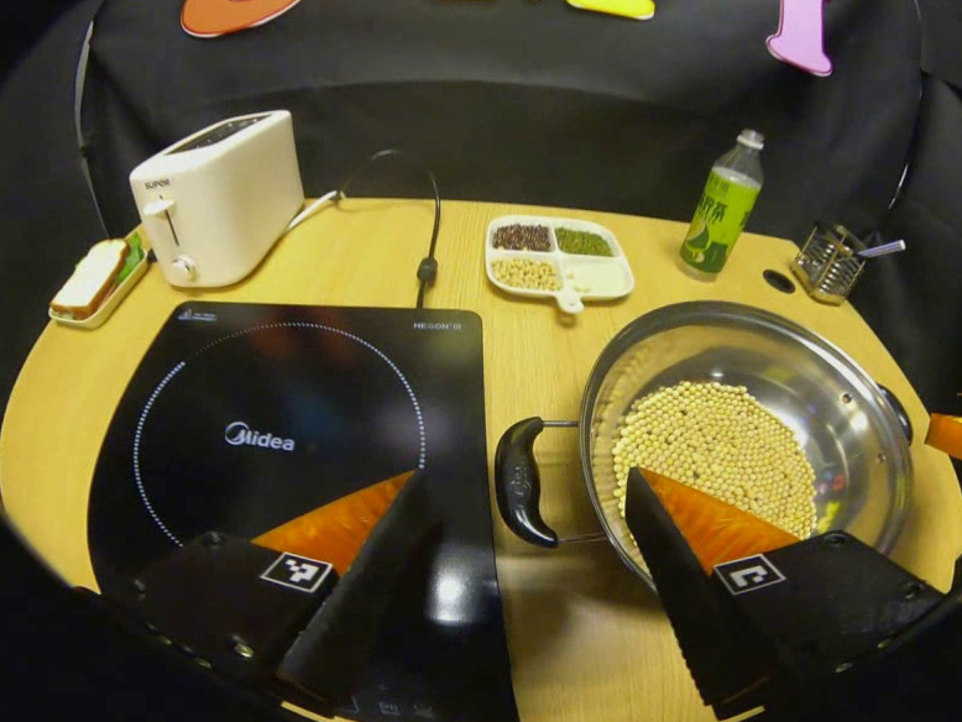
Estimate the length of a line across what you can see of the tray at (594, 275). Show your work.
Real size ~ 16.4 cm
Opposite edges: (485, 253), (632, 274)
Size in the image = sqrt((632 - 485)**2 + (274 - 253)**2) = 148 px
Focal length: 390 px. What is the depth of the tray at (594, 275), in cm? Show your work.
Depth = focal length * real size / size in the image = 390 * 16.4 / 148 = 43.2 cm
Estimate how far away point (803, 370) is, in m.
0.296
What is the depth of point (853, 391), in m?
0.267
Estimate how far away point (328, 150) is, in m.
0.503
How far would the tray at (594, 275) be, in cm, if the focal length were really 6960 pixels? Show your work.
Depth = focal length * real size / size in the image = 6960 * 16.4 / 148 = 771.2 cm
